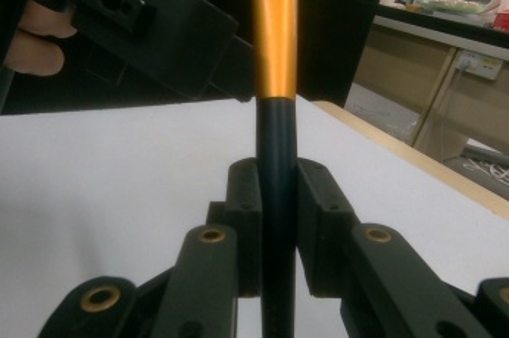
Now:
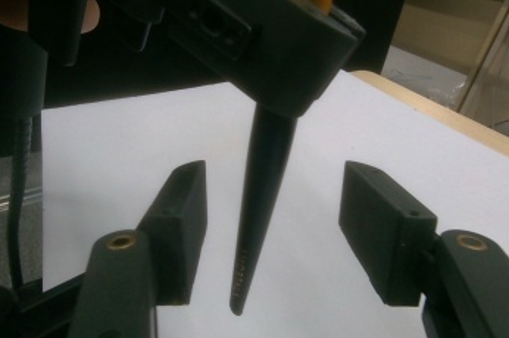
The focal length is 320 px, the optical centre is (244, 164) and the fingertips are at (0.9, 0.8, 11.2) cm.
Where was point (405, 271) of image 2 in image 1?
[328, 263]
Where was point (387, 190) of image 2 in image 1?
[319, 185]
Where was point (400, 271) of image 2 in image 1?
[324, 263]
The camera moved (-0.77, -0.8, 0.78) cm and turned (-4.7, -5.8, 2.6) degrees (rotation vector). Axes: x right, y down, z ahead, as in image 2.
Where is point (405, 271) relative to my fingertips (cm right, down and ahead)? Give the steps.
In image 1: (328, 263)
Lens distortion: small
With the camera's turn undone = (328, 263) rotated by (4.7, 5.8, -2.6) degrees = (365, 233)
Disparity in x = 365 − 405 = -40 px
Pixels from centre = 365 − 244 = 121 px
Depth = (focal length × move right − pixels from centre × move ahead) / disparity = (320 × (-0.77) − 121 × 0.78) / (-40) = (-246.4 − 94.38) / (-40) = -340.78 / (-40) = 8.5 cm
Right of the camera = (x − centre x) × depth / focal length = (405 − 244) × 8.5 / 320 = 4.3 cm
Down from the camera = (y − centre y) × depth / focal length = (271 − 164) × 8.5 / 320 = 2.8 cm
From the fingertips = (right, down, depth) − fingertips = (4.3, 2.8, 8.5) − (0.9, 0.8, 11.2) = (3.4, 2.0, -2.7) cm
Would the fingertips close on that exact spot? maybe
